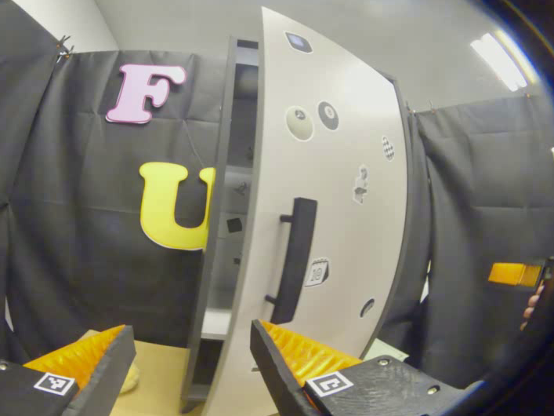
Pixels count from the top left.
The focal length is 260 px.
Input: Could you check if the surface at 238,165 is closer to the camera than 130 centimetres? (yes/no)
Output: Yes.
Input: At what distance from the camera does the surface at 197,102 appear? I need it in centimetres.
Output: 86.4
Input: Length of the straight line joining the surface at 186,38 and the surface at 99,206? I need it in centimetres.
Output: 214.4
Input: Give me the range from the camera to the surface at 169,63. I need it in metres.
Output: 0.839
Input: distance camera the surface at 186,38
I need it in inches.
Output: 69.6
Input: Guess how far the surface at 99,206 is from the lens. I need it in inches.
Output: 26.8
